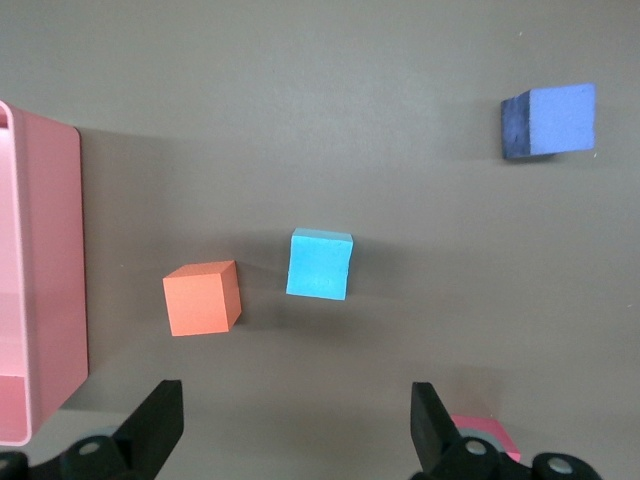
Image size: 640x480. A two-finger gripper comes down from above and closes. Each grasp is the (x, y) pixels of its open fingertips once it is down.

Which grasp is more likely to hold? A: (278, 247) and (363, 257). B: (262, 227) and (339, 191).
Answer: A

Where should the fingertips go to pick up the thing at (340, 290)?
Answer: [[282, 257], [356, 266]]

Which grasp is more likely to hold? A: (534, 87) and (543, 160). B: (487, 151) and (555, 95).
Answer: A

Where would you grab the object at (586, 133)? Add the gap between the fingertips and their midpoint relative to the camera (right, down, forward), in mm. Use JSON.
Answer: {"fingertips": [[530, 165], [556, 80]], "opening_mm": 85, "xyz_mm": [219, -120, 382]}

